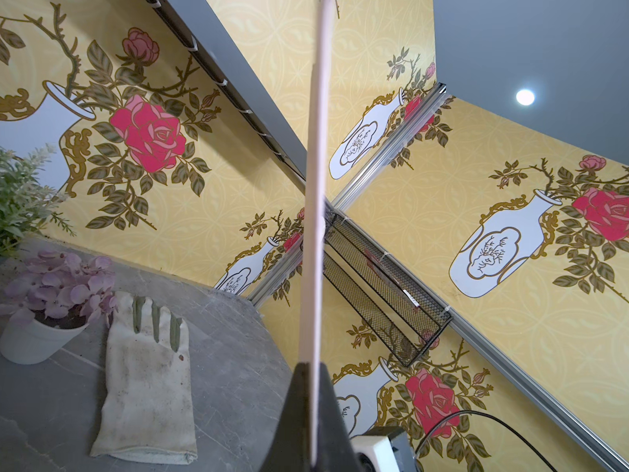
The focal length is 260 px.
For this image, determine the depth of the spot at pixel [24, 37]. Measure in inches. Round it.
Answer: 12
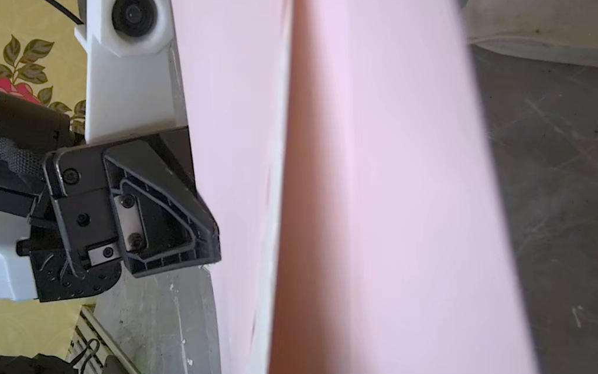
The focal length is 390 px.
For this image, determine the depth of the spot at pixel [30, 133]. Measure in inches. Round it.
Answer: 8
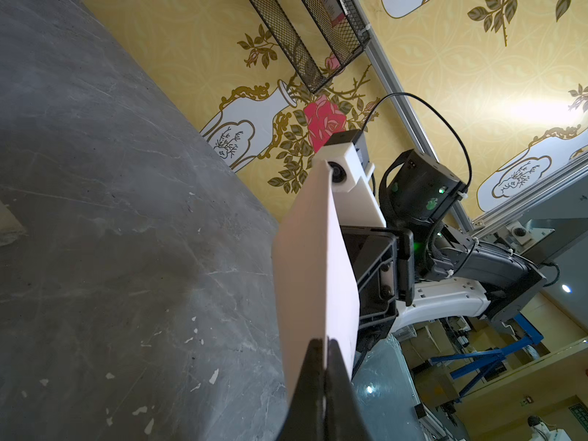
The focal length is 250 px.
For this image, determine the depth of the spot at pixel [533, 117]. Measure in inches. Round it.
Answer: 22
